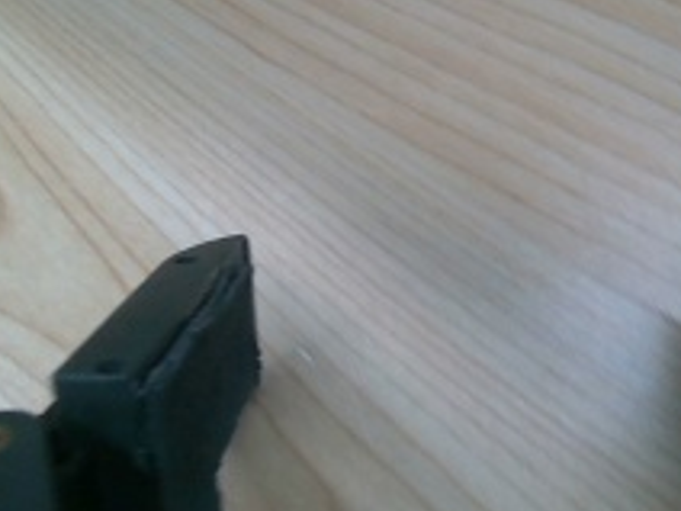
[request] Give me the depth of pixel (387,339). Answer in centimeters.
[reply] 11.6 cm
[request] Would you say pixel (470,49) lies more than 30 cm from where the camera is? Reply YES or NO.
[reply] NO
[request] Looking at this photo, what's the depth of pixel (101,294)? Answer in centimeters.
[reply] 12.6 cm
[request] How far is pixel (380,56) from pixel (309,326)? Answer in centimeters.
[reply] 6.0 cm
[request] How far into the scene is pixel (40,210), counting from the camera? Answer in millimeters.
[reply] 135 mm
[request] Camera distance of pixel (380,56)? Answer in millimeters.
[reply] 143 mm
